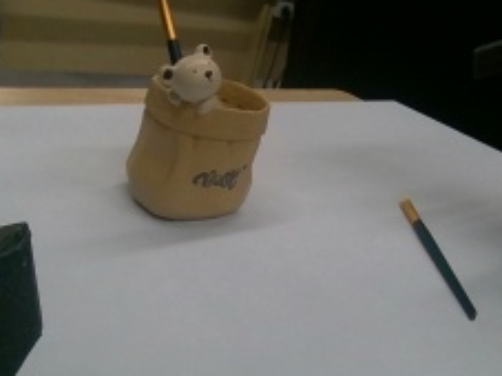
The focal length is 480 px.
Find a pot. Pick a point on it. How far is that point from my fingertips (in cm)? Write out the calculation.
Where the fingertips would meet: at (266, 266), depth ≈ 11.4 cm
Pot: at (195, 153), depth ≈ 28.3 cm
Ahead = object depth − fingertip depth = 28.3 − 11.4 = 16.9 cm
Right of the fingertips ≈ -2.7 cm
Down from the fingertips ≈ -5.5 cm
Total distance = √(ahead² + right² + down²) = √(16.9² + (-2.7)² + (-5.5)²) = 18.0 cm
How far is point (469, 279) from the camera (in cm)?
33.6
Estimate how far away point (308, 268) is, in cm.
30.0
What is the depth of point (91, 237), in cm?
27.5
